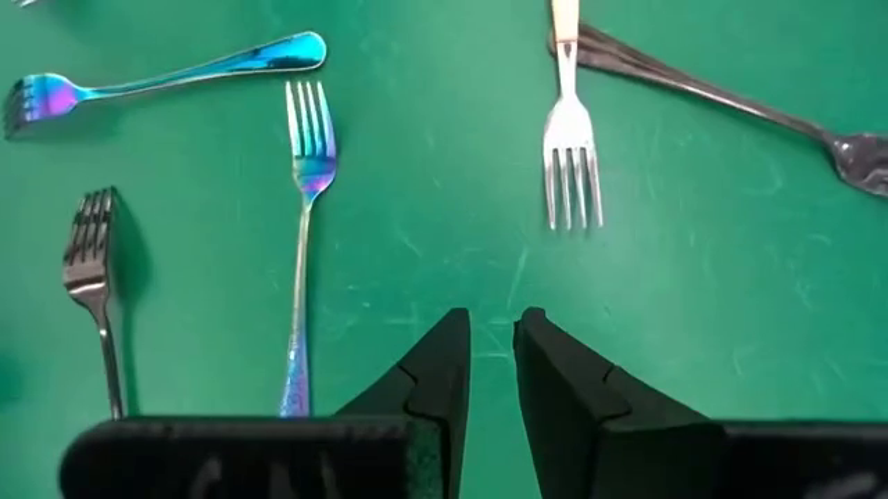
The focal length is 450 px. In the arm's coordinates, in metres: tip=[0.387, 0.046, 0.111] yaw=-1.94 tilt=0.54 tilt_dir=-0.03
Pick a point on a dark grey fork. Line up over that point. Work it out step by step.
Dark grey fork: pixel (85, 265)
Spot straight below the gripper: (517, 323)
Offset right in the image ≈ -0.223 m
Offset up in the image ≈ 0.027 m
Image right, in the arm's axes = (cos(yaw), sin(yaw)) = (cos(-1.94), sin(-1.94)) = (-0.361, -0.933)
Image up, in the arm's axes = (-sin(yaw), cos(yaw)) = (0.933, -0.361)
Move = offset right · image right + offset up · image up = -0.223 · (-0.361, -0.933) + 0.027 · (0.933, -0.361) = (0.106, 0.198) m
Target = tip + move = (0.387, 0.046) + (0.106, 0.198) = (0.493, 0.244) m
Length of the move = √(0.106² + 0.198²) = 0.225 m
Lined up to begin with (within 0.02 m)? 0.225 ≥ 0.02, so no
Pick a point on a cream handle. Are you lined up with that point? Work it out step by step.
Cream handle: pixel (569, 25)
Spot straight below the gripper: (517, 323)
Offset right in the image ≈ 0.028 m
Offset up in the image ≈ 0.143 m
Image right, in the arm's axes = (cos(yaw), sin(yaw)) = (cos(-1.94), sin(-1.94)) = (-0.361, -0.933)
Image up, in the arm's axes = (-sin(yaw), cos(yaw)) = (0.933, -0.361)
Move = offset right · image right + offset up · image up = 0.028 · (-0.361, -0.933) + 0.143 · (0.933, -0.361) = (0.123, -0.078) m
Target = tip + move = (0.387, 0.046) + (0.123, -0.078) = (0.510, -0.032) m
Length of the move = √(0.123² + (-0.078)²) = 0.146 m
Lined up (within 0.02 m)? 0.146 ≥ 0.02, so no
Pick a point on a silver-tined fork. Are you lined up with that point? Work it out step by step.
Silver-tined fork: pixel (569, 139)
Spot straight below the gripper: (517, 323)
Offset right in the image ≈ 0.027 m
Offset up in the image ≈ 0.089 m
Image right, in the arm's axes = (cos(yaw), sin(yaw)) = (cos(-1.94), sin(-1.94)) = (-0.361, -0.933)
Image up, in the arm's axes = (-sin(yaw), cos(yaw)) = (0.933, -0.361)
Move = offset right · image right + offset up · image up = 0.027 · (-0.361, -0.933) + 0.089 · (0.933, -0.361) = (0.073, -0.057) m
Target = tip + move = (0.387, 0.046) + (0.073, -0.057) = (0.460, -0.011) m
Length of the move = √(0.073² + (-0.057)²) = 0.093 m
Lined up (within 0.02 m)? 0.093 ≥ 0.02, so no
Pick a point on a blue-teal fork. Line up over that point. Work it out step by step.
Blue-teal fork: pixel (312, 143)
Spot straight below the gripper: (517, 323)
Offset right in the image ≈ -0.103 m
Offset up in the image ≈ 0.092 m
Image right, in the arm's axes = (cos(yaw), sin(yaw)) = (cos(-1.94), sin(-1.94)) = (-0.361, -0.933)
Image up, in the arm's axes = (-sin(yaw), cos(yaw)) = (0.933, -0.361)
Move = offset right · image right + offset up · image up = -0.103 · (-0.361, -0.933) + 0.092 · (0.933, -0.361) = (0.123, 0.063) m
Target = tip + move = (0.387, 0.046) + (0.123, 0.063) = (0.510, 0.109) m
Length of the move = √(0.123² + 0.063²) = 0.138 m
Lined up to begin with (within 0.02 m)? 0.138 ≥ 0.02, so no
